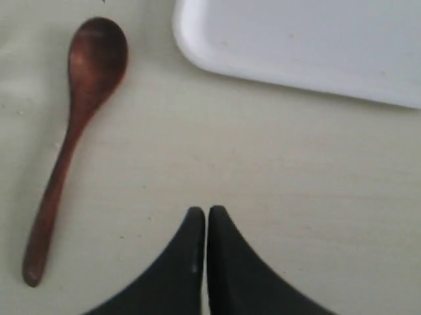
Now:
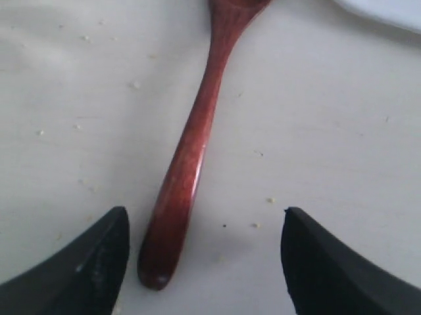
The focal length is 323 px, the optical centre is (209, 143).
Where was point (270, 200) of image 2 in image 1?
[150, 219]
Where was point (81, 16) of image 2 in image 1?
[20, 99]
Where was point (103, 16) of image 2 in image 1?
[34, 97]
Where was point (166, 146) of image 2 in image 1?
[83, 188]
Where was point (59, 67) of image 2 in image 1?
[12, 141]
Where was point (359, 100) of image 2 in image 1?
[215, 140]
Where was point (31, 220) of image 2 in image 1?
[11, 242]
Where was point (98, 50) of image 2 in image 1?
[34, 124]
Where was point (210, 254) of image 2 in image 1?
[113, 256]
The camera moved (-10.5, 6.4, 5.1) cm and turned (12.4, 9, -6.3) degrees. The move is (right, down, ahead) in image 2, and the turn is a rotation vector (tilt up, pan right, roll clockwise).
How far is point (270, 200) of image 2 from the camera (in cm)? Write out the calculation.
In image 1: (150, 219)
Lens distortion: small
With the camera's turn undone = (150, 219) rotated by (-12.4, -9, 6.3) degrees = (75, 293)
Parallax in x = 75 - 270 = -195 px
Pixels from centre = 75 - 209 = -134 px
Depth = (focal length * move right - pixels from centre * move ahead) / parallax = (323 * (-10.5) - (-134) * 5.1) / (-195) = (-3391.5 - (-683.4)) / (-195) = -2708.1 / (-195) = 13.9 cm
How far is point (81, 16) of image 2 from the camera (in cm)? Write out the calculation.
In image 1: (20, 99)
Lens distortion: small
With the camera's turn undone = (20, 99) rotated by (-12.4, -9, 6.3) degrees = (-49, 143)
Parallax in x = -49 - 81 = -130 px
Pixels from centre = -49 - 209 = -258 px
Depth = (focal length * move right - pixels from centre * move ahead) / parallax = (323 * (-10.5) - (-258) * 5.1) / (-130) = (-3391.5 - (-1315.8)) / (-130) = -2075.7 / (-130) = 16.0 cm
